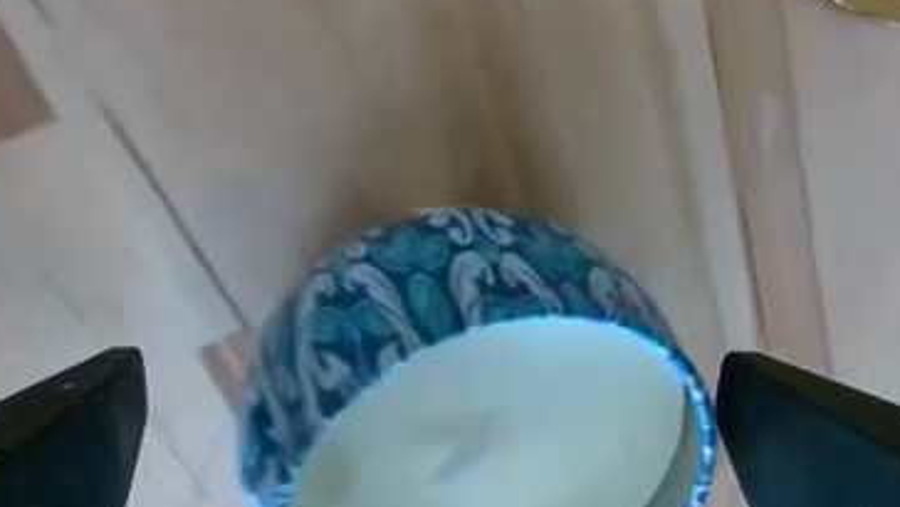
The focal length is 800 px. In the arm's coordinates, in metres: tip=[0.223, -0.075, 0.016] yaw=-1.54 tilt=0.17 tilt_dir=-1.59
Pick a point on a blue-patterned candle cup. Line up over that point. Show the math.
Blue-patterned candle cup: at (478, 441)
Spot straight below the gripper: (440, 404)
Error right in the image: about 0.002 m
Error up in the image: about -0.001 m
Image right, in the arm's axes = (cos(yaw), sin(yaw)) = (cos(-1.54), sin(-1.54)) = (0.031, -1.000)
Image up, in the arm's axes = (-sin(yaw), cos(yaw)) = (1.000, 0.031)
Move = error right * image right + error up * image up = 0.002 * (0.031, -1.000) + (-0.001) * (1.000, 0.031) = (-0.001, -0.002) m
New position = tip + move = (0.223, -0.075) + (-0.001, -0.002) = (0.222, -0.077) m
Length of the move = sqrt((-0.001)^2 + (-0.002)^2) = 0.002 m
Already lined up (within 0.02 m)? 0.002 < 0.02, so yes
